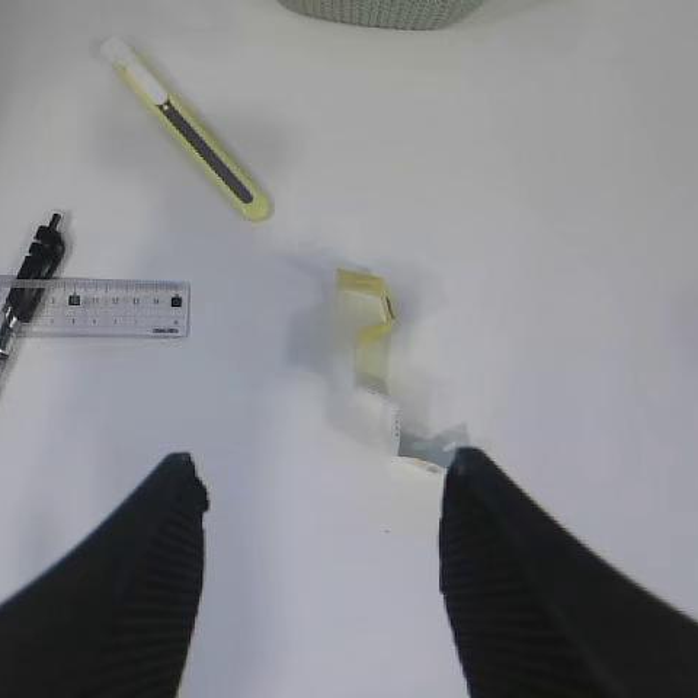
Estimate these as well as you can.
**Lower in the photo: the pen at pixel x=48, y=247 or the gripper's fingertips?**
In the photo, the gripper's fingertips appear lower than the pen at pixel x=48, y=247.

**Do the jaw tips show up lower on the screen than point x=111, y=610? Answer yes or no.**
No.

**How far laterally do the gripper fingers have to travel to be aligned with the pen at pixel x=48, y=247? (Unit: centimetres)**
Best guess: 13.2 cm to the left.

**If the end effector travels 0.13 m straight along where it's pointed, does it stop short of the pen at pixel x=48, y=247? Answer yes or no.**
Yes

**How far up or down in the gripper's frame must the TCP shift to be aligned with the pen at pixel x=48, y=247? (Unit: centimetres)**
You'd move 4.4 cm down.

